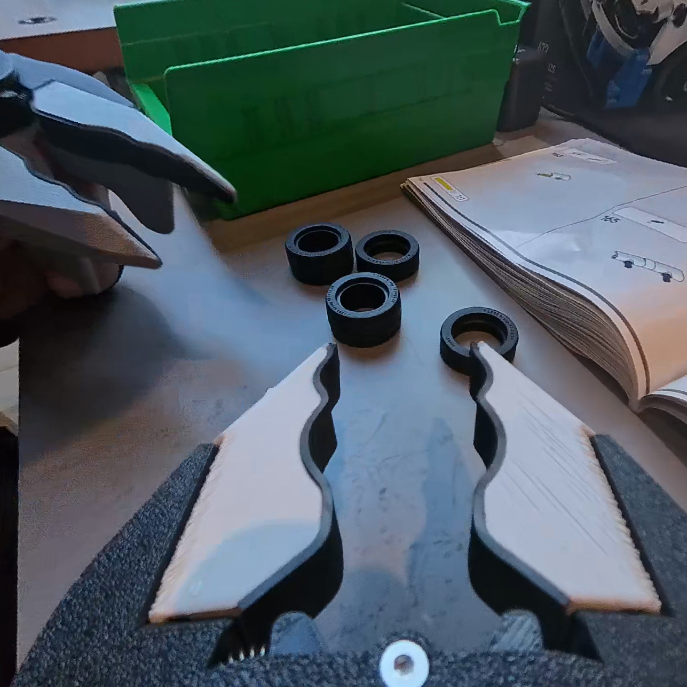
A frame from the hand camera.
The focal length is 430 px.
For this image, determine the depth of the grey table seen at (128,378). Tell me briefly. -> 26.1 cm.
Depth reading at the instruction booklet seen at (645,267)? Answer in a sentence. -> That's 21.4 cm.
How far off is the green bin seen at (317,90) from whoever took this picture? Tell me briefly. -> Maybe 33.1 cm.
Tell me which of pixel (95,363) and pixel (494,79) is more distant from the lens. Answer in a sentence. -> Pixel (494,79) is the farther one.
